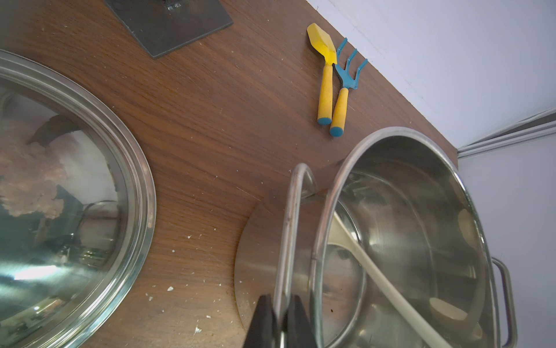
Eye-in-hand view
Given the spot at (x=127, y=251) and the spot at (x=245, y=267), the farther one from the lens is the spot at (x=245, y=267).
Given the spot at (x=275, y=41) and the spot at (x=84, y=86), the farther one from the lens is the spot at (x=275, y=41).
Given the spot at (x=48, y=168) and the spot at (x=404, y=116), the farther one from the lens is the spot at (x=404, y=116).
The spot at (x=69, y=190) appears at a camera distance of 18.5 cm.
